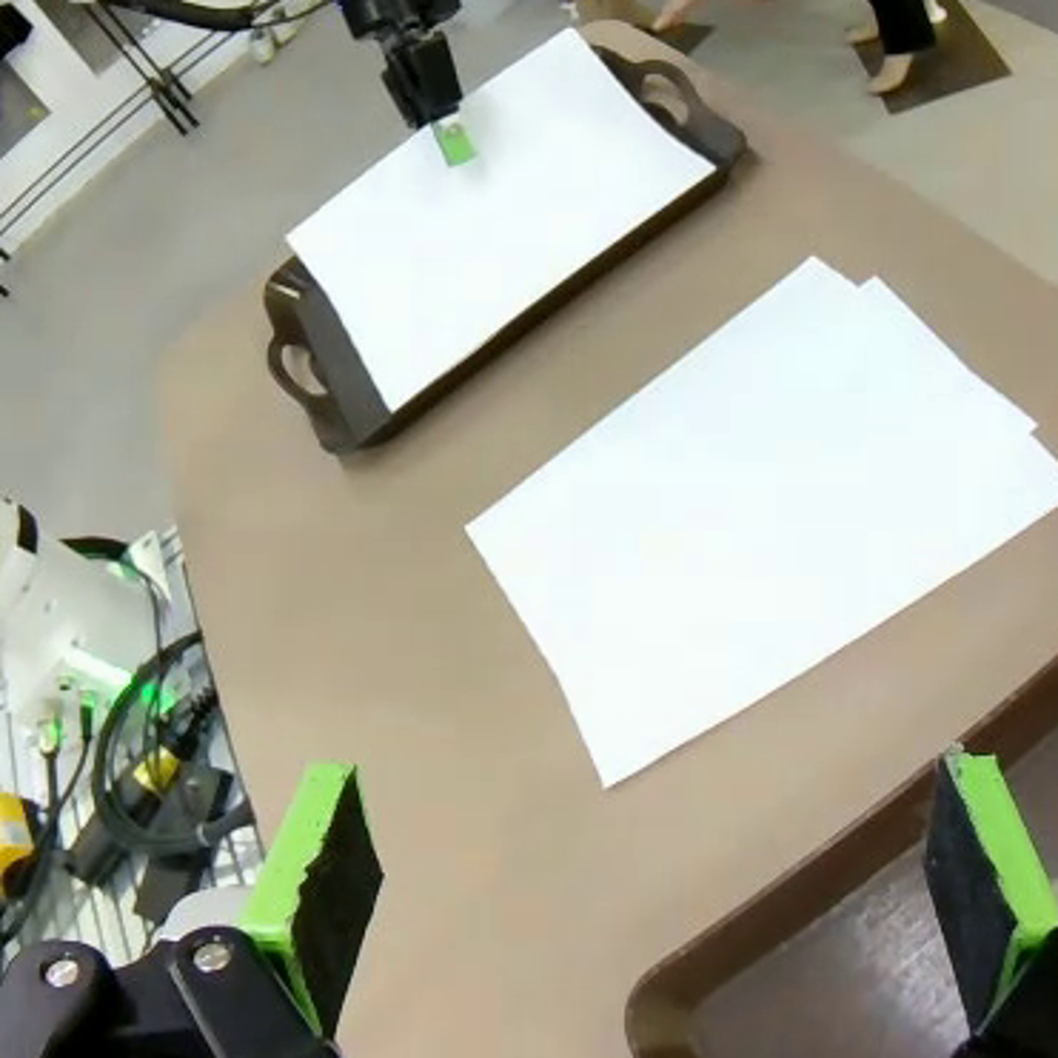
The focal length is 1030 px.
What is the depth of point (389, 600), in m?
0.666
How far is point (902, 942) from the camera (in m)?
0.420
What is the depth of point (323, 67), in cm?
363.8
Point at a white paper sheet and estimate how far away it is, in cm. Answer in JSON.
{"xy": [426, 252], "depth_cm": 86.0}
